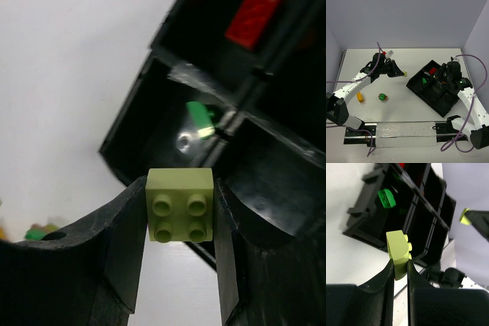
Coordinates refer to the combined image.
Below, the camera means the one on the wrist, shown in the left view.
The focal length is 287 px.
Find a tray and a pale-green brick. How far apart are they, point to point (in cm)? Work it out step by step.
Tray: pixel (135, 132), depth ≈ 35.9 cm
Pale-green brick: pixel (179, 205), depth ≈ 13.3 cm
Offset across the image ≈ 8.0 cm
Depth offset = 35.9 − 13.3 = 22.6 cm
Total distance = √(offset across the image² + depth offset²) = √(8.0² + 22.6²) = 24.0 cm
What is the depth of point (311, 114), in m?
0.302
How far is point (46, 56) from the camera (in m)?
0.497
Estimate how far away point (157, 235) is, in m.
0.138
